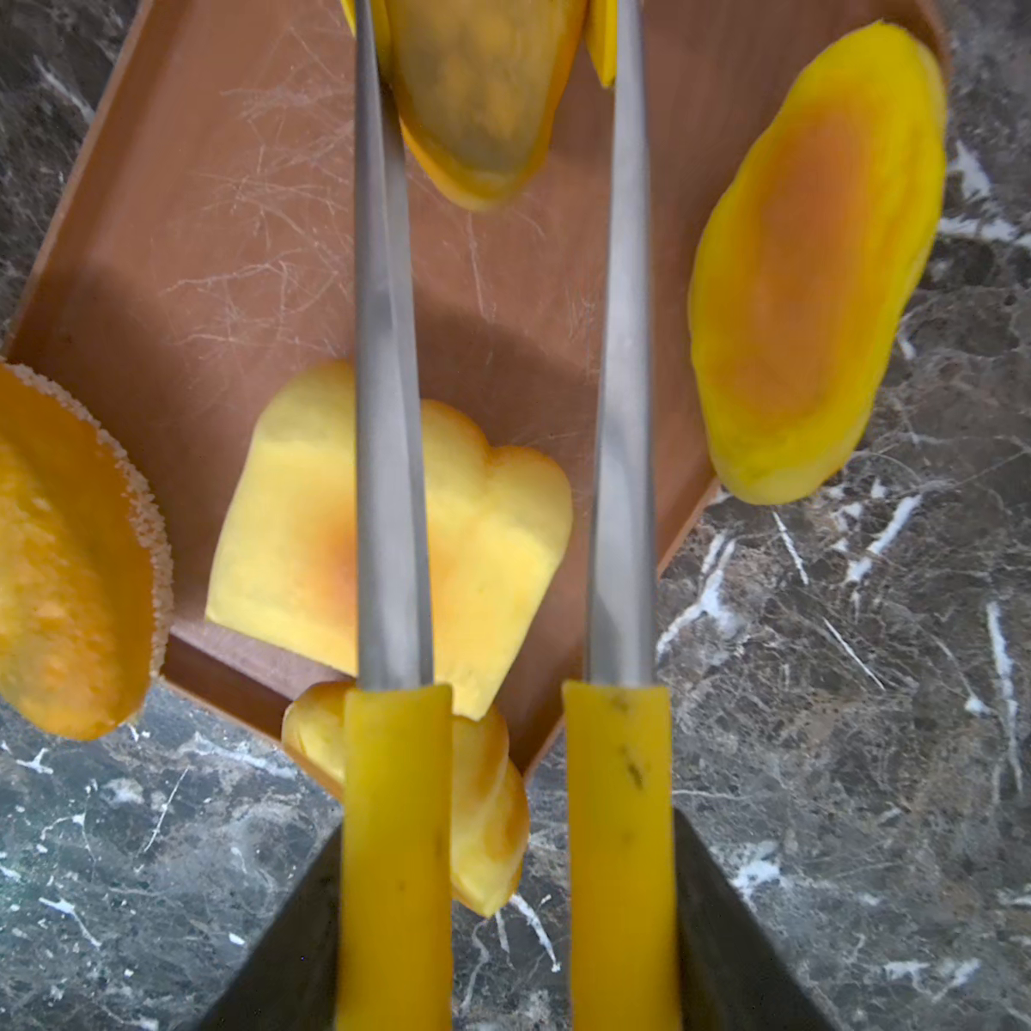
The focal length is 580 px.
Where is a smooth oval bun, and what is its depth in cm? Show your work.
Pixel: (813, 267)
Edge pixels: (708, 220), (910, 296)
Span in pixels = sqrt((910 - 708)^2 + (296 - 220)^2) = 216 px
Actual span ≈ 5.9 cm
Depth = focal length * actual span / span in pixels = 580 * 5.9 / 216 = 15.8 cm
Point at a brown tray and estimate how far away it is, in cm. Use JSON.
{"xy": [224, 224], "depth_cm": 18.9}
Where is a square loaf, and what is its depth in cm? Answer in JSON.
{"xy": [493, 552], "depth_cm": 16.3}
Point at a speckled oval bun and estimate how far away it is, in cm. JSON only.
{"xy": [1, 535], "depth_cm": 15.4}
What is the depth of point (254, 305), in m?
0.194
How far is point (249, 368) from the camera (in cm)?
19.8
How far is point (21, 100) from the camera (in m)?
0.183
